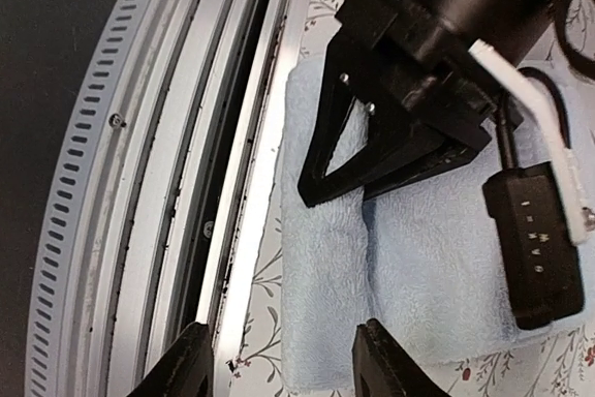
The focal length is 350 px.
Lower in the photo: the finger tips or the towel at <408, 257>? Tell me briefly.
The finger tips are lower in the photo.
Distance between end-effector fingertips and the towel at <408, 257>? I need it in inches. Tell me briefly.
Around 4.3 in to the towel at <408, 257>.
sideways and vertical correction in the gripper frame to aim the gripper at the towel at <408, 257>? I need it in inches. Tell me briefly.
The gripper should go 2.7 in right and 1.5 in down.
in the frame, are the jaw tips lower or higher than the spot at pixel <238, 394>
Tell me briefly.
The jaw tips are higher in the frame.
